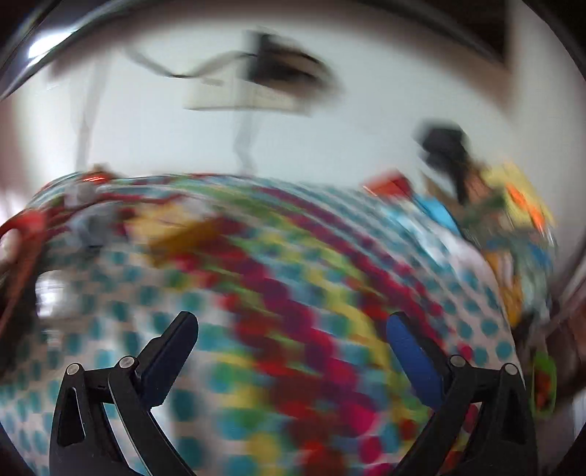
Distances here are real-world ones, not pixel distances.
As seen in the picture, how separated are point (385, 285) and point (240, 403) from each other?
17.6 centimetres

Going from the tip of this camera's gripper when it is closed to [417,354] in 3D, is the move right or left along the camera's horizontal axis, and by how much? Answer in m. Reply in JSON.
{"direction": "right", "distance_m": 0.049}

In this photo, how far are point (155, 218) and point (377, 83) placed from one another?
35.3cm

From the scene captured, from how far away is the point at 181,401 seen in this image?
115mm

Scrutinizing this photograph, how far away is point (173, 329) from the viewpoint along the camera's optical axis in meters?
0.09

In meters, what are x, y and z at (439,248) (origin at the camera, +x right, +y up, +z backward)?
(0.195, 0.000, -0.254)

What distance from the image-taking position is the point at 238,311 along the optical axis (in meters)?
0.18

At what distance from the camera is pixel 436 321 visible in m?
0.19

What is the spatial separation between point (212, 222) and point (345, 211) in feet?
0.61

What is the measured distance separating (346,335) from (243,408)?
100mm

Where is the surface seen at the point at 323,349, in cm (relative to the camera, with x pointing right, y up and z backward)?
(2.5, -7.9, -16.3)

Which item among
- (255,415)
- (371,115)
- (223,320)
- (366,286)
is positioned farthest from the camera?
(371,115)

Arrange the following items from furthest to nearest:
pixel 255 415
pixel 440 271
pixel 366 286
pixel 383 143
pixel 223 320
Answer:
pixel 383 143
pixel 440 271
pixel 366 286
pixel 223 320
pixel 255 415

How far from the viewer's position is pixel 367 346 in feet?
0.55

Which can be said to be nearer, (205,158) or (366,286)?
(366,286)

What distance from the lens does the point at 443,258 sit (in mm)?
251

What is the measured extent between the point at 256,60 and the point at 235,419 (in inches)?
13.76

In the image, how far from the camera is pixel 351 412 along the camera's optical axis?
12.5cm

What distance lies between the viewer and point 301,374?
14.6cm

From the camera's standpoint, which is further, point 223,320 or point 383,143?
point 383,143

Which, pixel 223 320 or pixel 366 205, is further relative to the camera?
pixel 366 205

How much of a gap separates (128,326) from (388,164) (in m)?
0.42

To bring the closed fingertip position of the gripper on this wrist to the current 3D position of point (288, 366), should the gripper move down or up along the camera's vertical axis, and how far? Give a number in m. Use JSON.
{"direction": "down", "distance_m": 0.050}

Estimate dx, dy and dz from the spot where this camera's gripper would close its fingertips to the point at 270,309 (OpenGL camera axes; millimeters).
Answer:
(-19, -15, -57)

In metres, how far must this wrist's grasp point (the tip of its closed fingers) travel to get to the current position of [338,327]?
0.07

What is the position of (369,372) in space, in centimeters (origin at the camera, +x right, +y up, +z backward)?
(6.0, -9.6, -14.8)

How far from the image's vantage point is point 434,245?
0.837 ft
